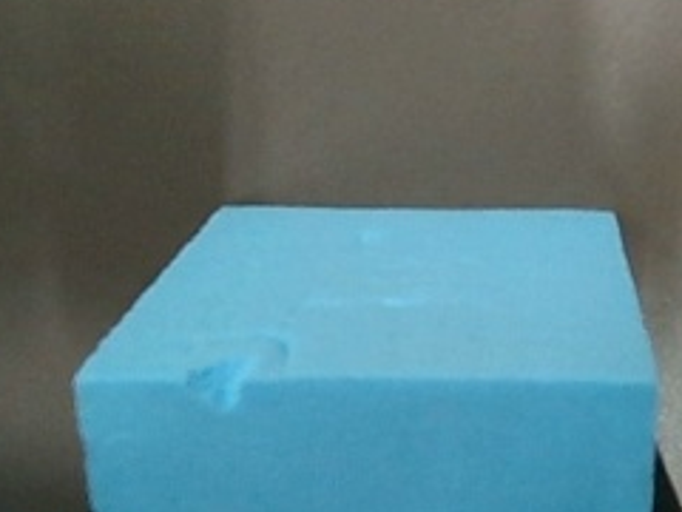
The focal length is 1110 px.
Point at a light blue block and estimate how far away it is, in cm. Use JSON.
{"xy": [367, 428], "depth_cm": 11.0}
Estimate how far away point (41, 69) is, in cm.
16.8
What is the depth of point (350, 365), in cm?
11.3
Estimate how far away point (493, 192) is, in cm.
16.7
